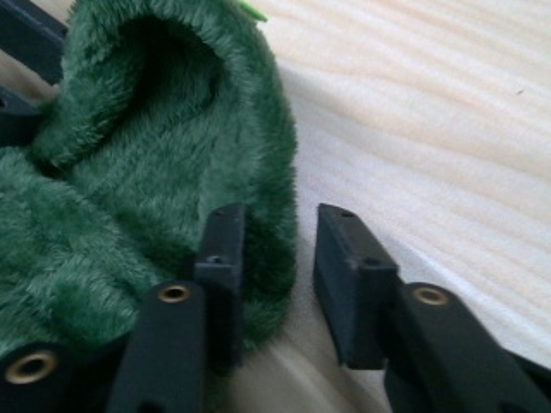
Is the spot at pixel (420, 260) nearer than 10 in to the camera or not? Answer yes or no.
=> yes
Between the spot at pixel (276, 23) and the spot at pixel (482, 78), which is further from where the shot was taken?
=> the spot at pixel (276, 23)
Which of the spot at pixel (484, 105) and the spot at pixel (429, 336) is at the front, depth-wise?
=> the spot at pixel (429, 336)
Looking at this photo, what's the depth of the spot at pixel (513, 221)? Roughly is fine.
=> about 5 in
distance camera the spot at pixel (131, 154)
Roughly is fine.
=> about 5 in
